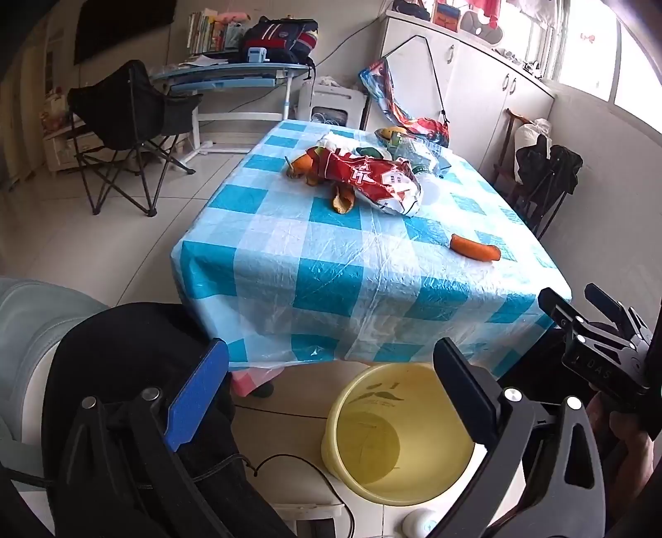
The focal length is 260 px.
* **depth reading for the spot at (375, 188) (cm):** 26.8
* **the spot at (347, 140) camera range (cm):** 41.6
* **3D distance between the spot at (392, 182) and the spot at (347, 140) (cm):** 19.2
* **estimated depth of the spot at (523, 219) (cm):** 118.1
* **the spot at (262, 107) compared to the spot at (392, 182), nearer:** spot at (392, 182)
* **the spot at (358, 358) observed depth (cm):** 31.4
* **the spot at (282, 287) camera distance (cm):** 22.1
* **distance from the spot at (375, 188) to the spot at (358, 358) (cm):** 20.9
